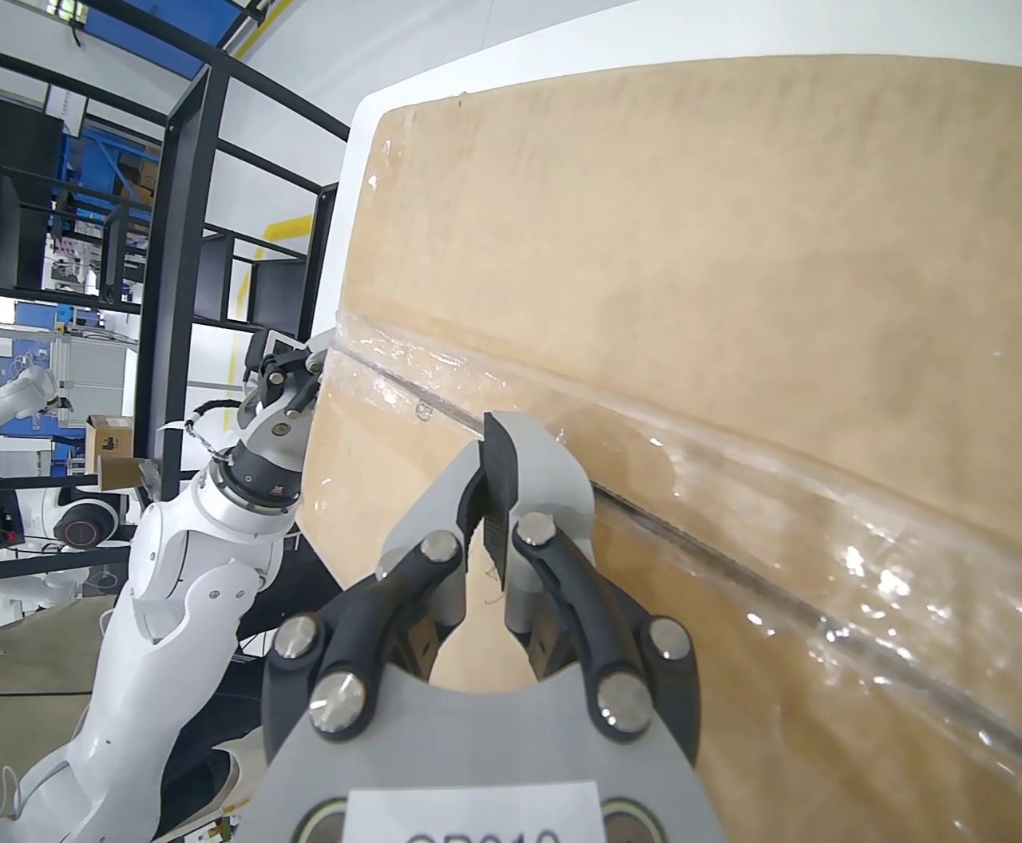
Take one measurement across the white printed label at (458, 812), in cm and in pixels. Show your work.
True size ~ 3.4 cm
Edge pixels: (346, 812), (600, 812)
Size in pixels = 600 - 346 = 254 px
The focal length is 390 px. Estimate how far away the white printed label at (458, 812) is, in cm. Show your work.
Distance = focal length * true size / size in pixels = 390 * 3.4 / 254 = 5.2 cm
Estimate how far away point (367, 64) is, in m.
1.472
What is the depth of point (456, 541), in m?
0.083
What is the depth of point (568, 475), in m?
0.090
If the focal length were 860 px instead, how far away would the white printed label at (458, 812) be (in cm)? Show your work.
Distance = focal length * true size / size in pixels = 860 * 3.4 / 254 = 11.5 cm
